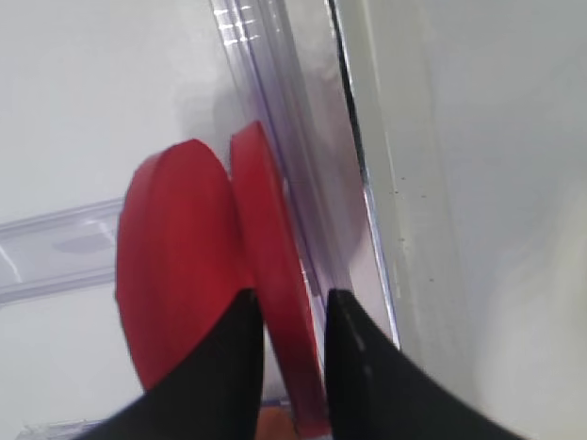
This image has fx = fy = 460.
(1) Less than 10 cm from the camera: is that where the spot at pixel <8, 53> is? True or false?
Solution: False
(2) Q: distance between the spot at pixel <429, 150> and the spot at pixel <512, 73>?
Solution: 3.4 cm
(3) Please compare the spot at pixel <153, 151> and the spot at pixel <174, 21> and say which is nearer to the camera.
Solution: The spot at pixel <174, 21>
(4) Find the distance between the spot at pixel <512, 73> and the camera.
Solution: 14.5 cm
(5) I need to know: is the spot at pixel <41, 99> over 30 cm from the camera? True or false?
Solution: False
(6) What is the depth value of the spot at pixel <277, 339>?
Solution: 9.9 cm
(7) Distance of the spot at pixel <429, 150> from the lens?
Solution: 15.9 cm
